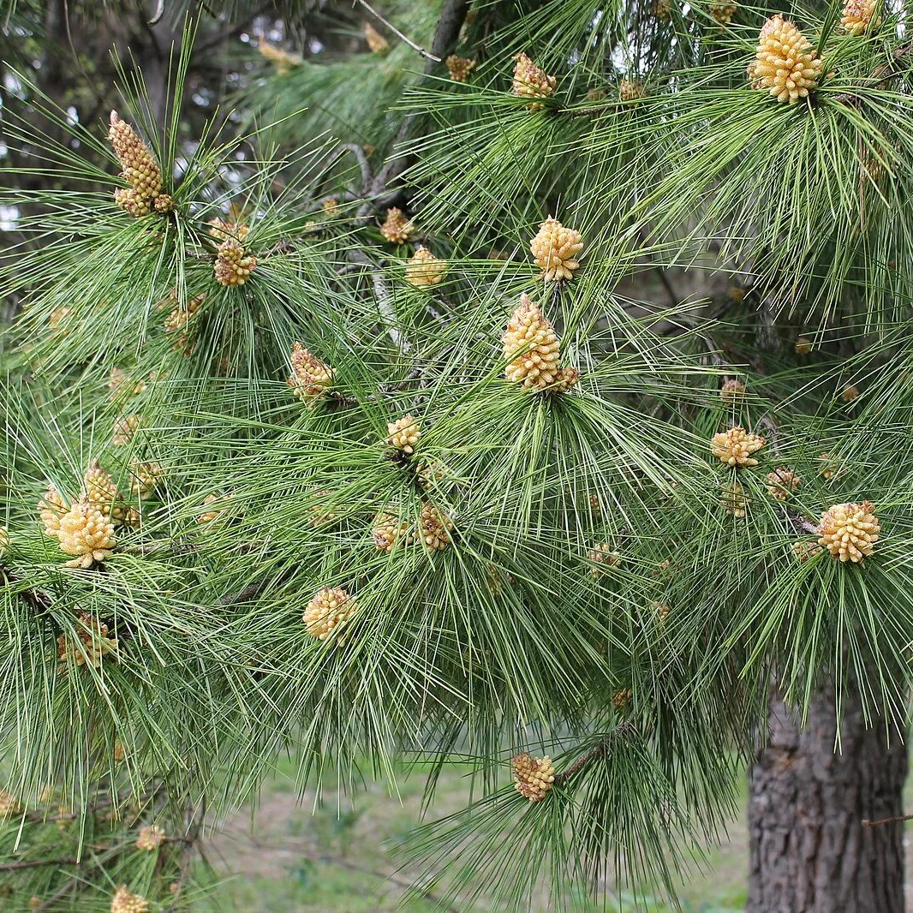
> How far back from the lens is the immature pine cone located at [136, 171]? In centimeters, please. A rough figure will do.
The distance from the camera to the immature pine cone located at [136, 171] is 101 centimeters.
